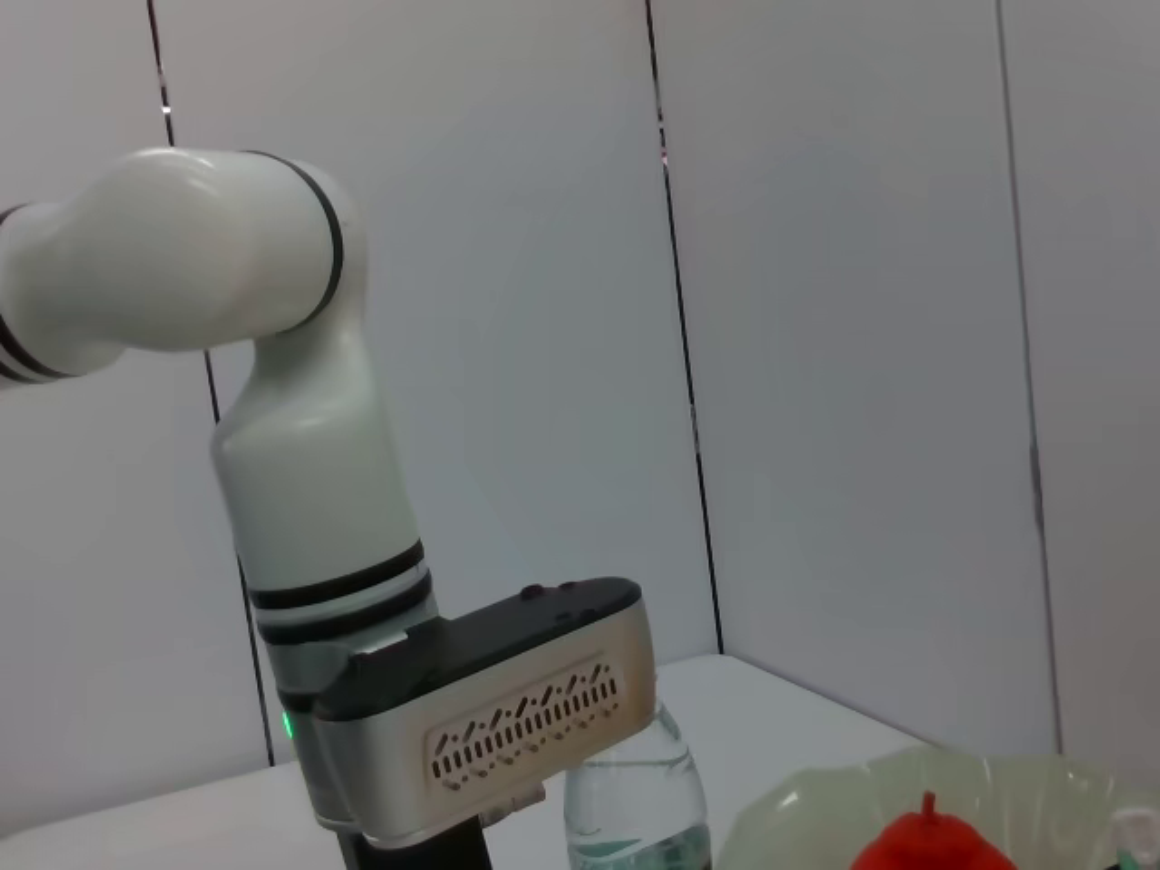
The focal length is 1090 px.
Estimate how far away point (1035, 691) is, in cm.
65.3
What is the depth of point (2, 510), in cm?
79.9
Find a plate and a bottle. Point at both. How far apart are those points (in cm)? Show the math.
Plate: pixel (825, 807), depth ≈ 57.3 cm
Bottle: pixel (635, 818), depth ≈ 44.4 cm
Difference across the image ≈ 11.1 cm
Depth difference = 57.3 − 44.4 = 12.9 cm
Straight-line distance = √(difference across the image² + depth difference²) = √(11.1² + 12.9²) = 17.0 cm
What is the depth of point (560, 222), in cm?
93.7
